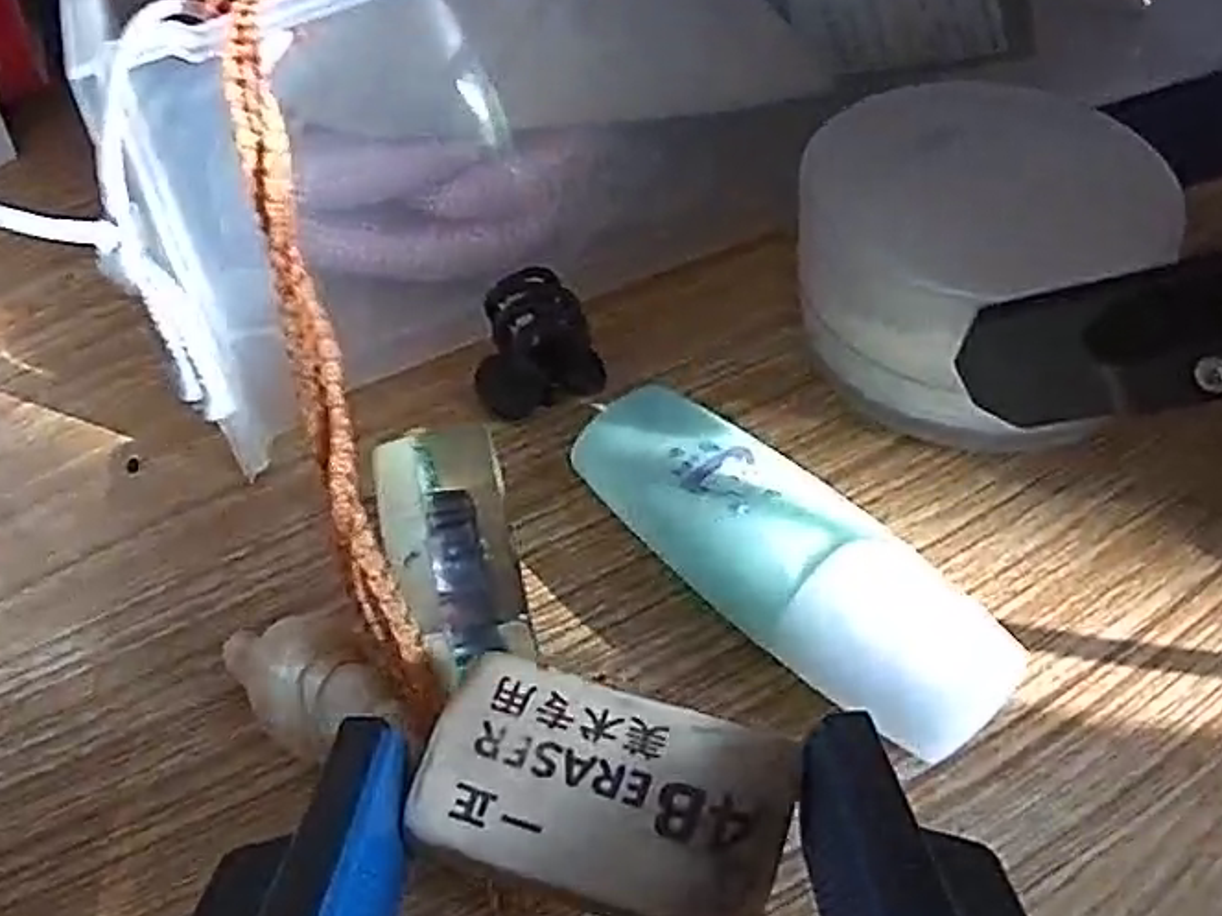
need width of the mint tube
Answer: The mint tube: about 0.9 inches.
Please give distance of the cream eraser seen at column 603, row 810 from the mint tube seen at column 787, row 557.
Answer: About 1.8 inches.
Out of the mint tube and the cream eraser, which one is the farther away?
Answer: The more distant is the mint tube.
